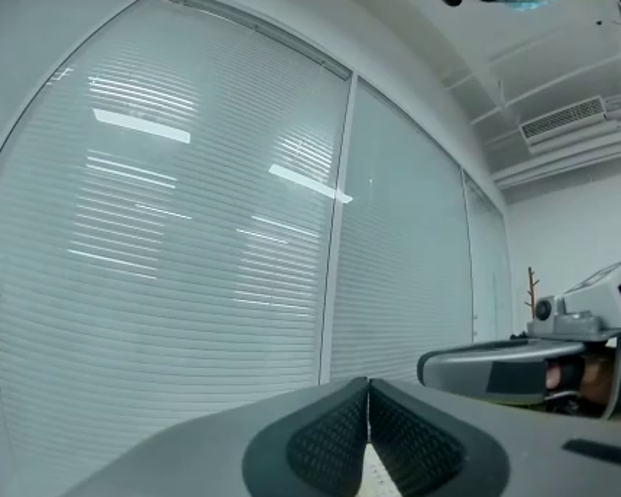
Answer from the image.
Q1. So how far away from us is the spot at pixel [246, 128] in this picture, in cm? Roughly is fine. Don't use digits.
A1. seventy-one centimetres

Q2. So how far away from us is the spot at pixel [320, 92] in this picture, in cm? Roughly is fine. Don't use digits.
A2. ninety-one centimetres

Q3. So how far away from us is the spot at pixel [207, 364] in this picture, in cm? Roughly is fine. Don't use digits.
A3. fifty-two centimetres

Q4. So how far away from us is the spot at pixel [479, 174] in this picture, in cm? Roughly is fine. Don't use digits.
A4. one hundred seventy centimetres

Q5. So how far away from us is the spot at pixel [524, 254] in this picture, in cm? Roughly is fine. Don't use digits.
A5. one hundred seventy centimetres

